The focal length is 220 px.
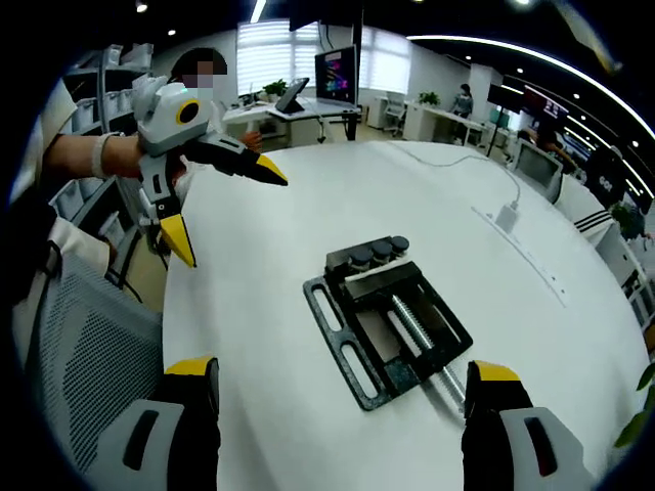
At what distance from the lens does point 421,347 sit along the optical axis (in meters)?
0.162

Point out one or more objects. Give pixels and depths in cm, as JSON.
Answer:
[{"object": "dark stopper", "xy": [380, 250], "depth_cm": 19.6}]

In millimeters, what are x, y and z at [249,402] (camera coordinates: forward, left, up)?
(151, 78, -126)

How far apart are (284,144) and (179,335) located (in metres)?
3.382

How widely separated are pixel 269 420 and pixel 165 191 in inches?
8.71

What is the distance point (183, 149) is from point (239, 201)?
194 mm

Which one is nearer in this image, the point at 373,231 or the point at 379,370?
the point at 379,370

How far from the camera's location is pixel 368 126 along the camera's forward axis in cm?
400.2

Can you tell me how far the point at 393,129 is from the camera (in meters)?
3.727

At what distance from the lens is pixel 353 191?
0.400 meters

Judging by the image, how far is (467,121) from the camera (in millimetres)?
2527

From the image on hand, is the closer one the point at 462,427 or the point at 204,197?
the point at 462,427

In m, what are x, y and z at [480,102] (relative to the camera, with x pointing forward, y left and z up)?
(2.719, -2.821, 3.121)

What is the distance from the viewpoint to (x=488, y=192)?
0.475 m

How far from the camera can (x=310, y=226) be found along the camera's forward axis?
1.049ft

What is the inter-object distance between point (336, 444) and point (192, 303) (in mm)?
216

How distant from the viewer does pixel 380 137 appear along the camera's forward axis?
133.48 inches

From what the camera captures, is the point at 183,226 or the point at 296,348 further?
the point at 296,348
